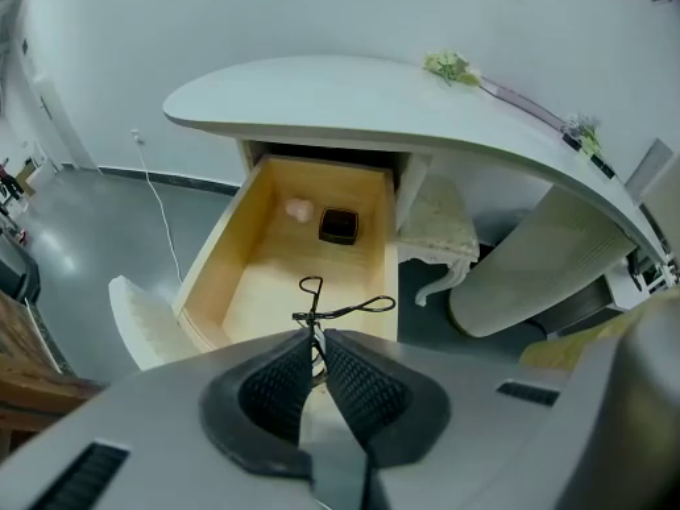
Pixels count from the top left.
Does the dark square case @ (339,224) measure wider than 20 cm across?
No
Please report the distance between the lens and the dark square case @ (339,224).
About 33.9 cm
